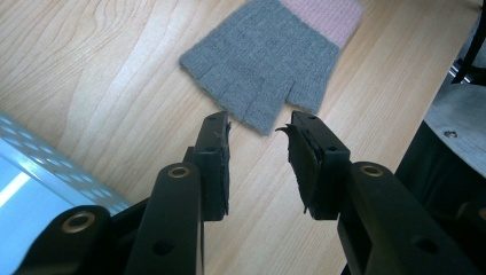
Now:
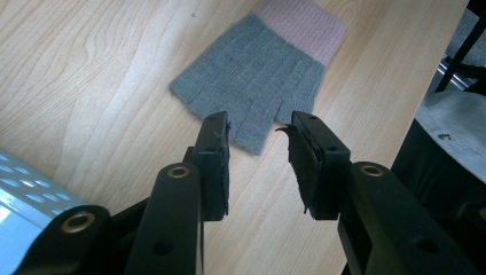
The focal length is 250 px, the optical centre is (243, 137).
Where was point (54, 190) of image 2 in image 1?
[58, 158]
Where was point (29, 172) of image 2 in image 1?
[33, 138]
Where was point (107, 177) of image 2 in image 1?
[112, 149]
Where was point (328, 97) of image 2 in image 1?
[341, 82]
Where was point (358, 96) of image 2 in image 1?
[372, 82]
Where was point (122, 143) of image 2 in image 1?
[128, 116]
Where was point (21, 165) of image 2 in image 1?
[25, 131]
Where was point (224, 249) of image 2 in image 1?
[228, 229]
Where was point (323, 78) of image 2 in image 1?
[337, 61]
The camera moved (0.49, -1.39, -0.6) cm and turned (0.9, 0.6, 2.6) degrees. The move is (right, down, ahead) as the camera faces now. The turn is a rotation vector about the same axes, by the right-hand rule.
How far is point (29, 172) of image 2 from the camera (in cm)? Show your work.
Same point in image 1: (33, 138)
Lens distortion: small
Without the rotation = (33, 138) rotated by (-0.9, -0.6, -2.6) degrees = (29, 152)
Parallax in y = 152 - 172 = -20 px
Pixels from centre = 152 - 137 = 15 px
Depth = (focal length * move down - pixels from centre * move ahead) / parallax = (250 * (-1.39) - 15 * (-0.6)) / (-20) = (-347.5 - (-9)) / (-20) = -338.5 / (-20) = 16.9 cm
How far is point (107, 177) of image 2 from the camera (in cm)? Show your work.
Same point in image 1: (112, 149)
Lens distortion: small
Without the rotation = (112, 149) rotated by (-0.9, -0.6, -2.6) degrees = (109, 159)
Parallax in y = 159 - 177 = -18 px
Pixels from centre = 159 - 137 = 22 px
Depth = (focal length * move down - pixels from centre * move ahead) / parallax = (250 * (-1.39) - 22 * (-0.6)) / (-18) = (-347.5 - (-13.2)) / (-18) = -334.3 / (-18) = 18.6 cm
